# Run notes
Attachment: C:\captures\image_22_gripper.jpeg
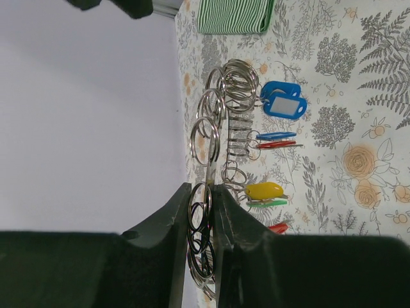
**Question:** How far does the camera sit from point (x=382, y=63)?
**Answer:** 10.9 inches

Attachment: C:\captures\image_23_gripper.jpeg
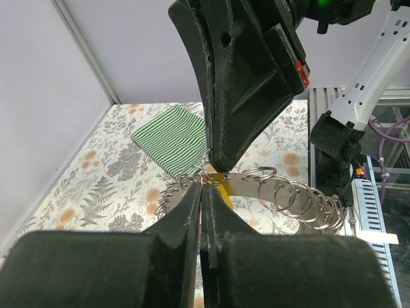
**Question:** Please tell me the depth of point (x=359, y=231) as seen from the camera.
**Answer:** 18.4 inches

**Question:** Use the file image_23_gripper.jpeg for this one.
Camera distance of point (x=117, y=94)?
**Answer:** 39.2 inches

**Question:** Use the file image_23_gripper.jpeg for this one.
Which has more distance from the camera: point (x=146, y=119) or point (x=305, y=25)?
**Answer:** Point (x=146, y=119)

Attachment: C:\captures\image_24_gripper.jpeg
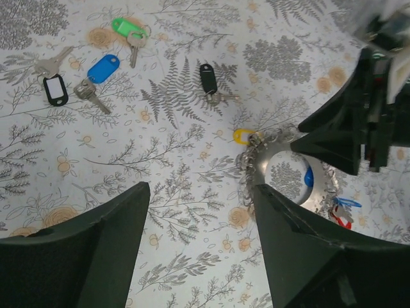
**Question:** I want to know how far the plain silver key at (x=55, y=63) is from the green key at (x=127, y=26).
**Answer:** 4.2 inches

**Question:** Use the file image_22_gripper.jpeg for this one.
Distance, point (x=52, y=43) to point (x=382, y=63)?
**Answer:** 30.4 inches

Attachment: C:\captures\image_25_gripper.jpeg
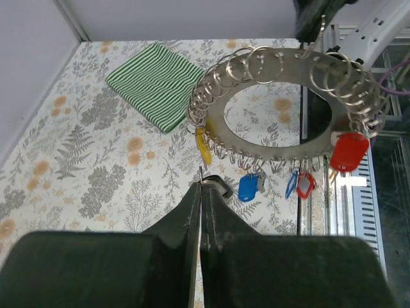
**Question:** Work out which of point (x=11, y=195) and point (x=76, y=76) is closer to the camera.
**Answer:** Point (x=11, y=195)

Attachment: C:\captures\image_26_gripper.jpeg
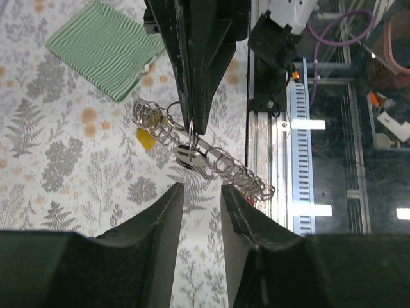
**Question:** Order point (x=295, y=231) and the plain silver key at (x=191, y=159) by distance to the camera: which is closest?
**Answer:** The plain silver key at (x=191, y=159)

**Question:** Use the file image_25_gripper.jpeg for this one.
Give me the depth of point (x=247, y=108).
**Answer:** 23.1 inches

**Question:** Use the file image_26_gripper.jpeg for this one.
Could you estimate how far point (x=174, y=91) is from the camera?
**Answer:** 22.9 inches

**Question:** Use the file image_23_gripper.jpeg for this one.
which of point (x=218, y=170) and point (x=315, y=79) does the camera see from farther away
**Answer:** Point (x=315, y=79)

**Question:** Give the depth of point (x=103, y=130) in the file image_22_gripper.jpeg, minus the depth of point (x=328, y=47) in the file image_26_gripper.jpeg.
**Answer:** 4.7 inches

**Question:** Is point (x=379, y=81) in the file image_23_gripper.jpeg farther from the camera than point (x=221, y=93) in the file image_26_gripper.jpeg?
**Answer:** Nope

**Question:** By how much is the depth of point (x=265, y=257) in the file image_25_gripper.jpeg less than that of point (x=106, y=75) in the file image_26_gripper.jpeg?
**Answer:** 22.4 inches

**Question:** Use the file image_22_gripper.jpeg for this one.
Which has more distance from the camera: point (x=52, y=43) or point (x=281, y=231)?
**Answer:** Point (x=52, y=43)

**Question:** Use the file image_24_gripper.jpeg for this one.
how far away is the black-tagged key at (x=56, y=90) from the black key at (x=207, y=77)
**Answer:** 7.8 inches

